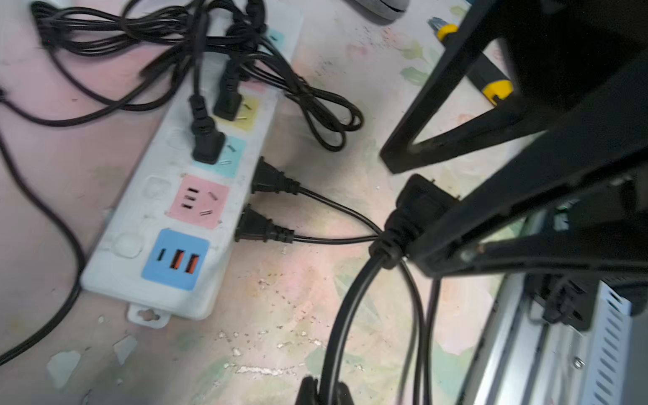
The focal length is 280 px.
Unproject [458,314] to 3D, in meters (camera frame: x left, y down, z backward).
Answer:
(-0.120, 0.095, -0.251)

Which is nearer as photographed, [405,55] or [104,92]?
[104,92]

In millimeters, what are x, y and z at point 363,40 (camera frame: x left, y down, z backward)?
(-46, -182, -355)

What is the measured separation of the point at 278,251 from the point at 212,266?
5.8cm

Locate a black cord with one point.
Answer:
(339, 321)

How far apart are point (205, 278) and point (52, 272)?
108mm

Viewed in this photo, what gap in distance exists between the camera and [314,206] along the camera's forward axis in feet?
0.827

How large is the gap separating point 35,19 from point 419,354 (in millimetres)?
411

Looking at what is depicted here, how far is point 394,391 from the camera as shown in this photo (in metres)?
0.212

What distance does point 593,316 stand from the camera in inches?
10.74

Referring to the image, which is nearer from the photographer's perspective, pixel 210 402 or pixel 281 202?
pixel 210 402

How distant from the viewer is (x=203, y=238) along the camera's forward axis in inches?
7.42

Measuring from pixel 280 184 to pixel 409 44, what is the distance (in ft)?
0.884

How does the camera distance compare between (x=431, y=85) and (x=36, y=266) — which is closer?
(x=431, y=85)

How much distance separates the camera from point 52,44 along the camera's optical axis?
24.3cm

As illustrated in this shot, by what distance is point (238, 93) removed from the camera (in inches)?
9.12

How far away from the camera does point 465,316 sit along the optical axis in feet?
0.826

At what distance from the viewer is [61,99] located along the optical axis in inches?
9.05
